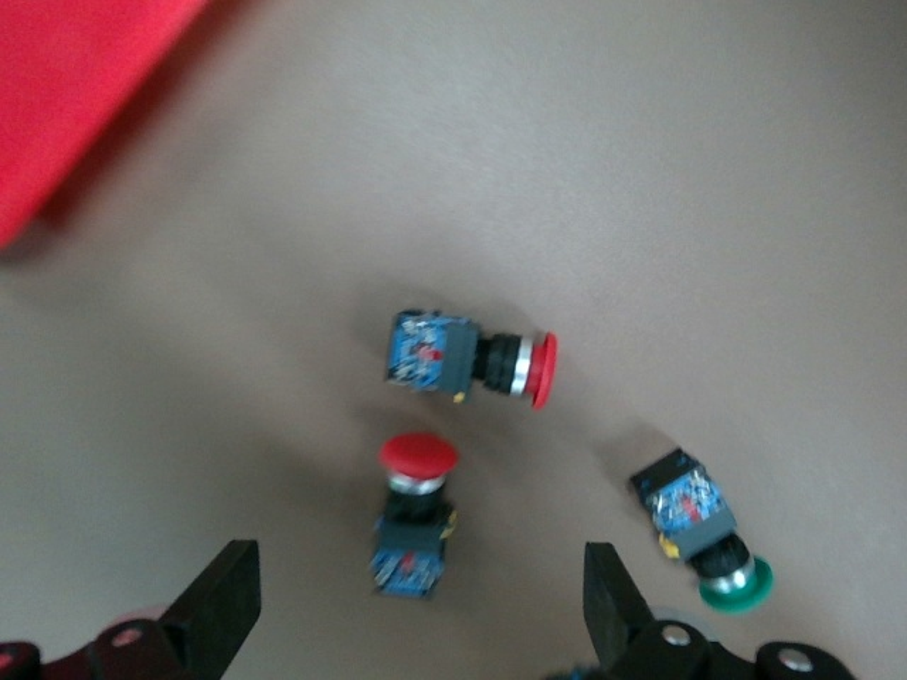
Right now, the red tray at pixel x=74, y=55 is 281 millimetres from the gripper tips.
The gap between the jaw tips and the red-capped button at pixel x=417, y=454 is about 111 millimetres.
